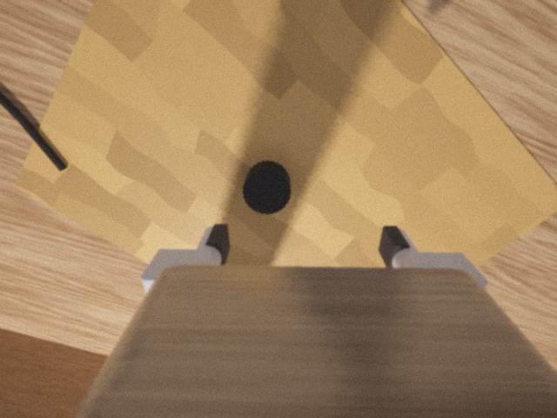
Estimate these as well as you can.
the cap near (267, 187) z distance from camera - 22.7 centimetres
closer: pixel (24, 198) or pixel (462, 13) - Pixel (462, 13)
depth order pixel (98, 138) vs pixel (115, 356) - farther - Pixel (98, 138)
depth to pixel (41, 66) - 21.6 centimetres
sensor-to-pixel (283, 97) distance - 22.1 centimetres
sensor-to-pixel (177, 56) distance - 21.0 centimetres
